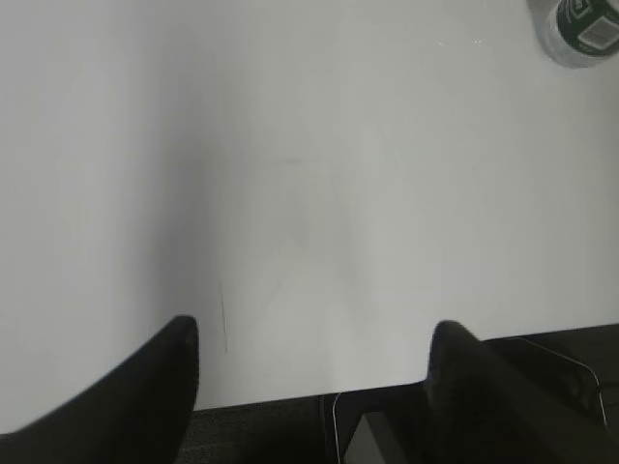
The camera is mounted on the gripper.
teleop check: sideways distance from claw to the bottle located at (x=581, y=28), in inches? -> Right 7.1 inches.
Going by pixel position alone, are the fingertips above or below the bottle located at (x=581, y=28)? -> Below.
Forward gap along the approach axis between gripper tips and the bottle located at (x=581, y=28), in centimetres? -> 25.1 centimetres.
